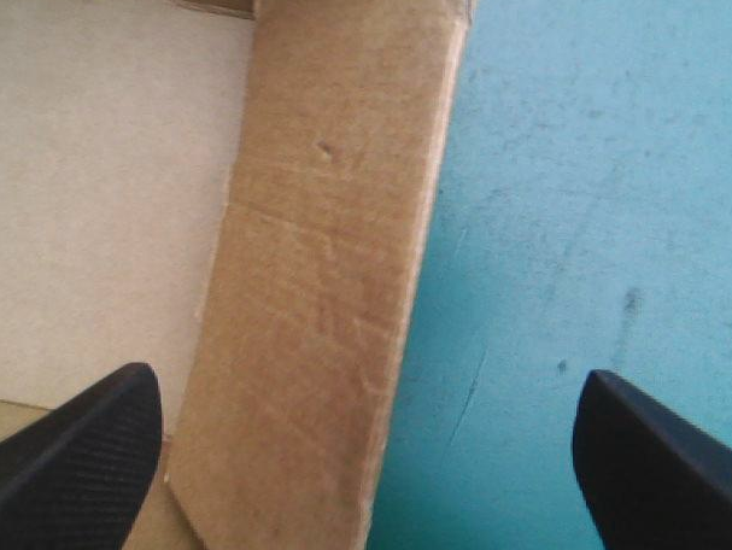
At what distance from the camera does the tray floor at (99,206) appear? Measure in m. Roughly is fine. 0.25 m.
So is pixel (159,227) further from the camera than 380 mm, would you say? No.
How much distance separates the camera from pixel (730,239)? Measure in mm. 237 mm, roughly.
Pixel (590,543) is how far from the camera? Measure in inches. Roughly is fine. About 10 in.
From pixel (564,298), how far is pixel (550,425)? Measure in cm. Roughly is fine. roughly 5 cm
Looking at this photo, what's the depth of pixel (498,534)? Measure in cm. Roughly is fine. 25 cm from the camera.
